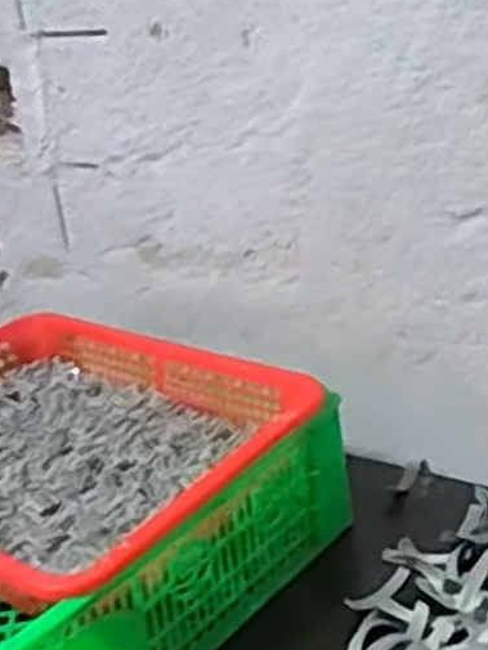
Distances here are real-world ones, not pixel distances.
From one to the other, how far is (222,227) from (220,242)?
1.4 cm

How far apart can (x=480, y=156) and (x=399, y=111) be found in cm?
6.3

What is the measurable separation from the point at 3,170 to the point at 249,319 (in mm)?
266

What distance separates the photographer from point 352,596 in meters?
0.610

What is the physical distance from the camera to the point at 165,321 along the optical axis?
85.8 cm

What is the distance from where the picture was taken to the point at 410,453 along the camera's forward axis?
75.0 centimetres

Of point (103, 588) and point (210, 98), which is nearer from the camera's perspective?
point (103, 588)

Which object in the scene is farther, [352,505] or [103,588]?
[352,505]

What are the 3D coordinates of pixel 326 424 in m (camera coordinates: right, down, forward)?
(0.053, 0.063, 0.646)

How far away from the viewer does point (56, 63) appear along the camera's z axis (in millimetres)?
812

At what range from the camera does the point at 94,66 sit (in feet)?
2.614

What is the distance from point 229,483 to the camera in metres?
0.572

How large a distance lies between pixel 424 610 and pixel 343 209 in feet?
0.908

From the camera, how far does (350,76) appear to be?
659 millimetres

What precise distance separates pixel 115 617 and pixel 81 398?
0.780ft

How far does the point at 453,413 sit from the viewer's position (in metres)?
0.716

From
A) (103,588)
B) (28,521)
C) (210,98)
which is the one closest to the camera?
(103,588)

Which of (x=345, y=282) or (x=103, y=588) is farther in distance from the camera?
(x=345, y=282)

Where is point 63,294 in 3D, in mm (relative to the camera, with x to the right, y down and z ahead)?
(-161, -28, 925)

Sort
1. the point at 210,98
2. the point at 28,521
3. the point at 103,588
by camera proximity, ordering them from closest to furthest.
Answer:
the point at 103,588, the point at 28,521, the point at 210,98

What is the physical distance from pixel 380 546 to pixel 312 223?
23.3 cm

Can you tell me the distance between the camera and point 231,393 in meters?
0.704

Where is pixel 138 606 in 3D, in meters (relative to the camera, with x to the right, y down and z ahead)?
(-0.055, 0.150, 0.548)
